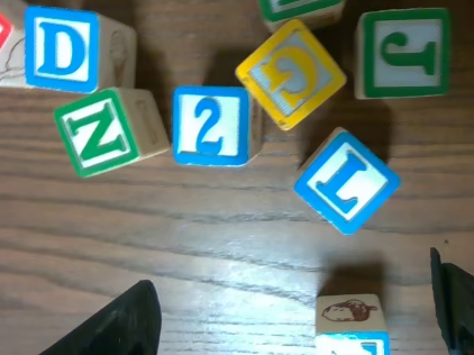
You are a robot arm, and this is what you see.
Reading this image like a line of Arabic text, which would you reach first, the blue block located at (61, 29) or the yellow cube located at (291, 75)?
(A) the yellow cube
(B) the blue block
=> A
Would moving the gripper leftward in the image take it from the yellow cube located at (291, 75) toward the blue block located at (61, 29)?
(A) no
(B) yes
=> B
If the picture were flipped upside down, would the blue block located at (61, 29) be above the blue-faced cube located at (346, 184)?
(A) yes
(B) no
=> B
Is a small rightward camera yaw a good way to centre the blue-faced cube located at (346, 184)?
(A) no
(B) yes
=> B
